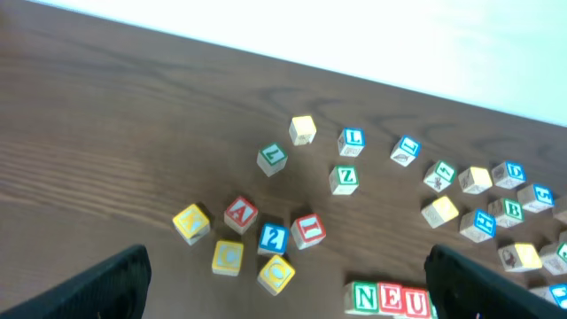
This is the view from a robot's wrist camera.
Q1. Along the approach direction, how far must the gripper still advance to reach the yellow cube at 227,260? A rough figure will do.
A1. 16 cm

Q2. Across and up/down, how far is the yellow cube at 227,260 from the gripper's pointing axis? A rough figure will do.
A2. Left: 6 cm, down: 16 cm

